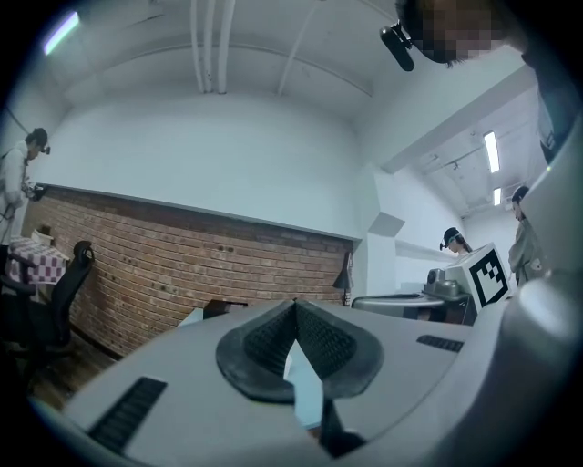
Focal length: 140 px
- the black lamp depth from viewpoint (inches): 33.3
